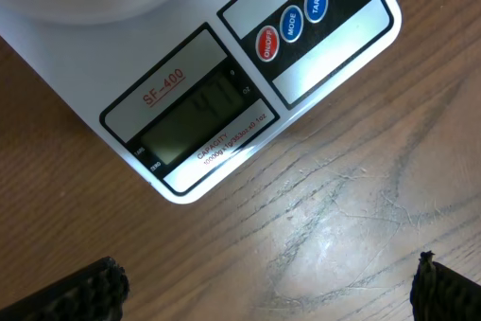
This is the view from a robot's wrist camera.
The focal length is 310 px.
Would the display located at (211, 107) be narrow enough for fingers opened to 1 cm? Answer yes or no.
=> No
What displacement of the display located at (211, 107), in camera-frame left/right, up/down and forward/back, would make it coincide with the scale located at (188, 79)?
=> Left by 0.9 cm / up by 1.2 cm / back by 0.6 cm
